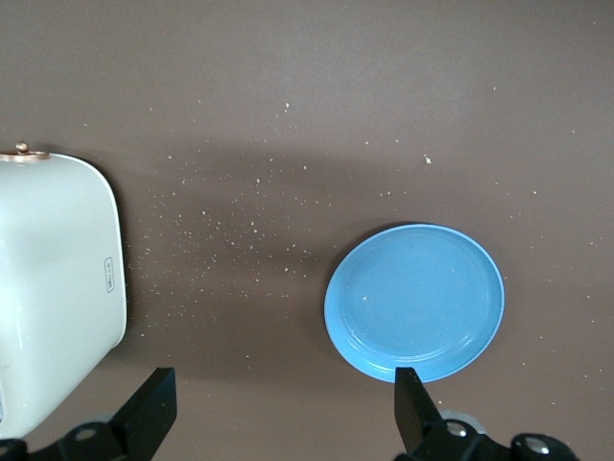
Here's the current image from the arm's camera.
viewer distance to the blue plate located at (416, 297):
43 centimetres
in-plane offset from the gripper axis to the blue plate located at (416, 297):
Right 13 centimetres; down 3 centimetres
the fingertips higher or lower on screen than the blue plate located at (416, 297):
Lower
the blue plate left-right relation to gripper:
Right
